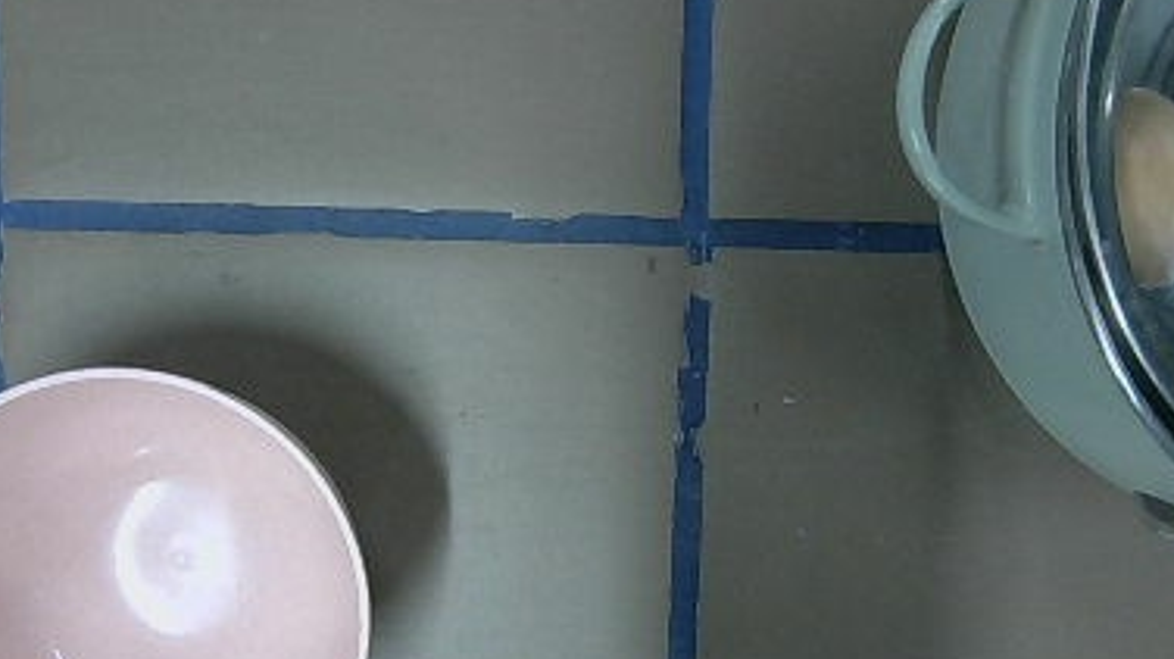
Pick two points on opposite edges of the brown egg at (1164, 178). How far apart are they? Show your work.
True size ≈ 5.3 cm
Edge pixels: (1164, 98), (1164, 282)
Size in the image = 282 − 98 = 184 px
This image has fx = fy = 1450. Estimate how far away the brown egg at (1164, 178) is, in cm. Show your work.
Distance = focal length × true size / size in the image = 1450 × 5.3 / 184 = 41.8 cm
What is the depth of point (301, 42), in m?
0.479
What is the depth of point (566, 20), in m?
0.479
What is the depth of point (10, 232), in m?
0.485
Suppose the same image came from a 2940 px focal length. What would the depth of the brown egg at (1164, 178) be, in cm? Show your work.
Distance = focal length × true size / size in the image = 2940 × 5.3 / 184 = 84.7 cm
